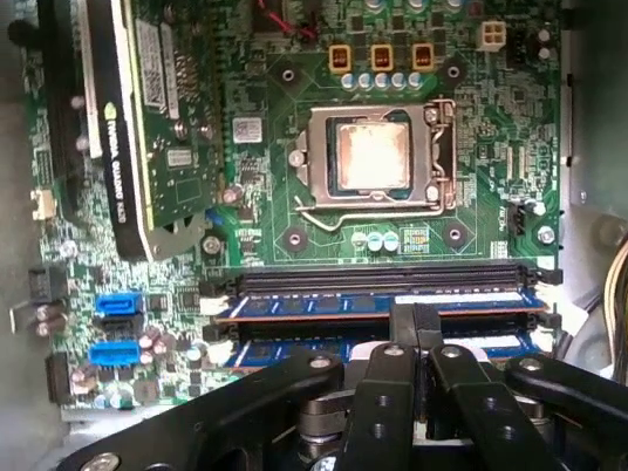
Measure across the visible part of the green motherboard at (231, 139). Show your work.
Actual span ≈ 24.3 cm
Edge pixels: (31, 139), (558, 139)
Apparent span = 558 − 31 = 527 px
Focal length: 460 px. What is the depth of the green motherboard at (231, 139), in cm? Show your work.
Depth = focal length × actual span / apparent span = 460 × 24.3 / 527 = 21.2 cm
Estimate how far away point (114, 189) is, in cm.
14.5
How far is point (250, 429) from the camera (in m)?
0.09
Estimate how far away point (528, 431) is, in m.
0.08
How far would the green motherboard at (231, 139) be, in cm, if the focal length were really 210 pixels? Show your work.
Depth = focal length × actual span / apparent span = 210 × 24.3 / 527 = 9.7 cm
